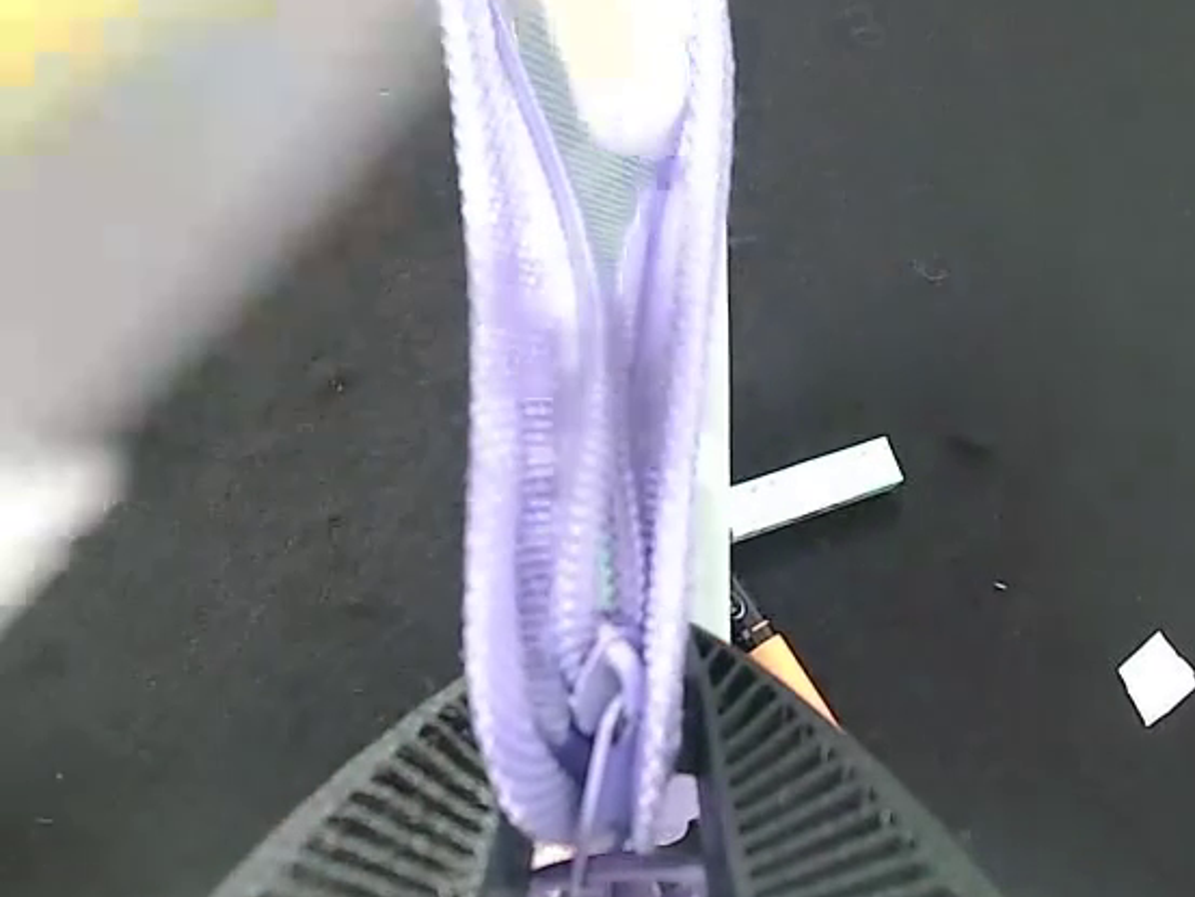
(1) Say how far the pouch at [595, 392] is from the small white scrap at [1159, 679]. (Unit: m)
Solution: 0.276 meters
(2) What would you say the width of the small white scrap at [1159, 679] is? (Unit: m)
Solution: 0.023 meters
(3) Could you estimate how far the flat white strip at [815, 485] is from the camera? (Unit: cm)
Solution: 31.0 centimeters
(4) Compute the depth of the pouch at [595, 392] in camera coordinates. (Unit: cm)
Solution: 10.7 centimeters
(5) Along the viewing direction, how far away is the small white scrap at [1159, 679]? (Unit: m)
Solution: 0.317 meters
